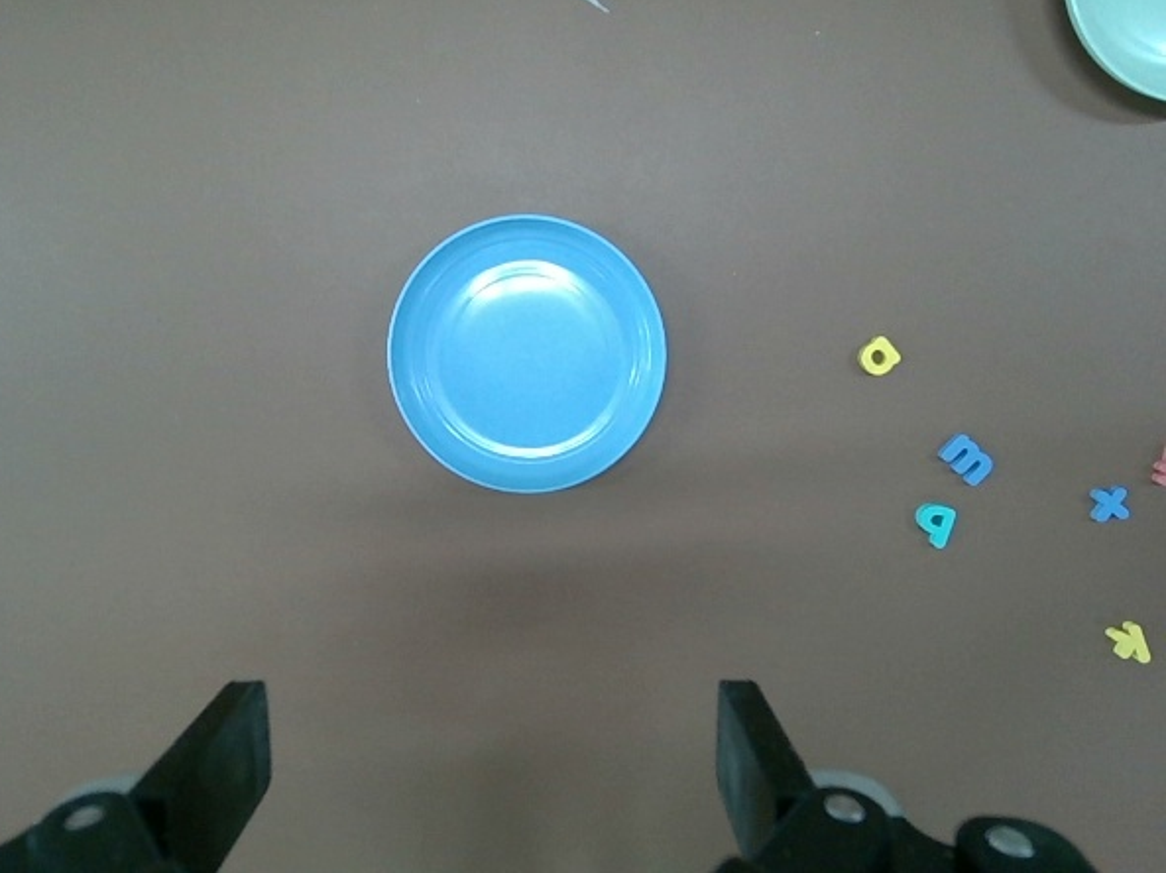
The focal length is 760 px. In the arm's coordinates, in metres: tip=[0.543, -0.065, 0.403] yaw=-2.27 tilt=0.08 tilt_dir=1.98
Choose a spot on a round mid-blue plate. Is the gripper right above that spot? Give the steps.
Round mid-blue plate: pixel (525, 333)
Spot straight below the gripper: (549, 406)
Offset right in the picture ≈ -0.016 m
Offset up in the picture ≈ 0.055 m
Picture right, in the arm's axes = (cos(yaw), sin(yaw)) = (cos(-2.27), sin(-2.27)) = (-0.644, -0.765)
Picture up, in the arm's axes = (-sin(yaw), cos(yaw)) = (0.765, -0.644)
Move = offset right × picture right + offset up × picture up = -0.016 × (-0.644, -0.765) + 0.055 × (0.765, -0.644) = (0.052, -0.023) m
New position = tip + move = (0.543, -0.065) + (0.052, -0.023) = (0.595, -0.088) m
Length of the move = √(0.052² + (-0.023)²) = 0.057 m
Lined up (within 0.02 m)? 0.057 ≥ 0.02, so no
